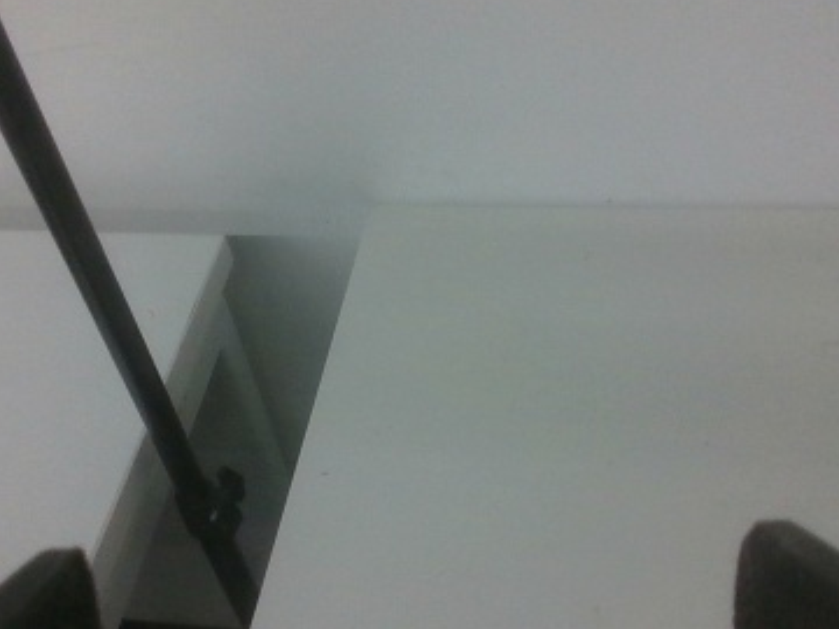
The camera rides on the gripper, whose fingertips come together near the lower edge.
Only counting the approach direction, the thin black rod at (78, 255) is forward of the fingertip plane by 15.1 in.
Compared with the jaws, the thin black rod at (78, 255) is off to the left.
